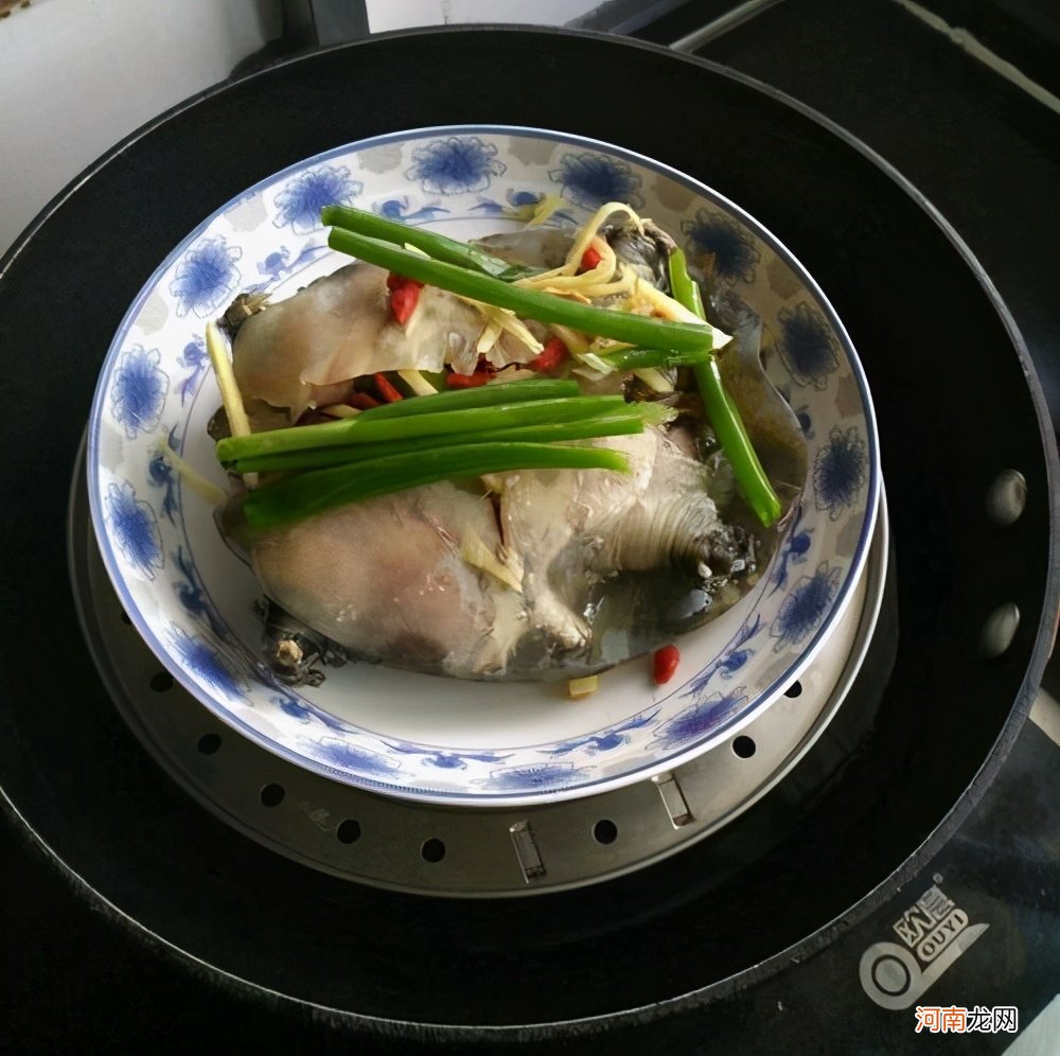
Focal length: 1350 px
| the steamed soft-shell turtle at pixel (517, 523) depth value | 385 mm |
| the green onion stalk at pixel (411, 427) max extent | 114 mm |
| the blue and white porcelain plate at pixel (448, 709)_width | 231 mm |
| the steamed soft-shell turtle at pixel (517, 523) est. width | 129 mm |
| the green onion stalk at pixel (411, 427) range from camera | 373 mm |
| Euclidean the steamed soft-shell turtle at pixel (517, 523)–the blue and white porcelain plate at pixel (448, 709) | 57 mm |
